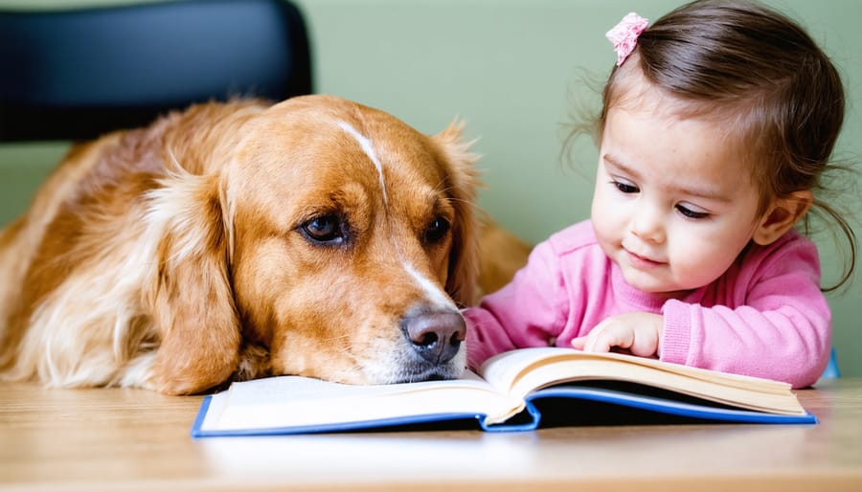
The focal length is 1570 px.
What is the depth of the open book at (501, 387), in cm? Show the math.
Endpoints: (202, 403), (792, 387)
Physical size ≈ 32.5 cm
Size in the image = √((792 − 202)² + (403 − 387)²) = 590 px
Distance from the camera = focal length × physical size / size in the image = 1570 × 32.5 / 590 = 86.5 cm
